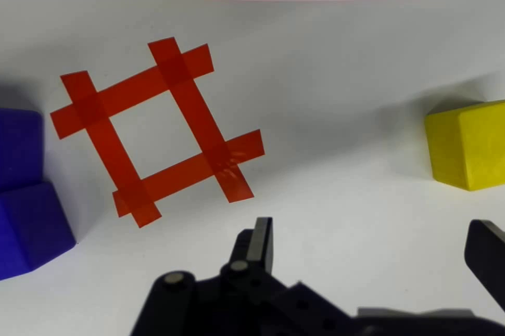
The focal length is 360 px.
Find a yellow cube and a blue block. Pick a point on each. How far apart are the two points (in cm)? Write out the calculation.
Yellow cube: at (483, 136), depth ≈ 21.4 cm
Blue block: at (20, 229), depth ≈ 21.1 cm
Difference across the image ≈ 28.1 cm
Depth difference = 21.4 - 21.1 = 0.3 cm
Distance = sqrt(difference across the image^2 + depth difference^2) = sqrt(28.1^2 + 0.3^2) = 28.1 cm
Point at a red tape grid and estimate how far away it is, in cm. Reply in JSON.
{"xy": [180, 66], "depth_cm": 24.5}
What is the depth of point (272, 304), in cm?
9.3
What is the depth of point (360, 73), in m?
0.25
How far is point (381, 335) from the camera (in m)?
0.08
